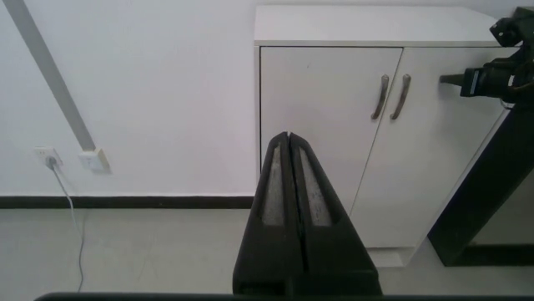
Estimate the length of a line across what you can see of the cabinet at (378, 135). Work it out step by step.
Real size: about 46.4 cm
Endpoints: (257, 134), (489, 137)
Size in pixels = sqrt((489 - 257)^2 + (137 - 134)^2) = 232 px
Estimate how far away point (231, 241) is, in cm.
95.3
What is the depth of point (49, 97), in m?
0.754
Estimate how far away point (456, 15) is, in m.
0.561
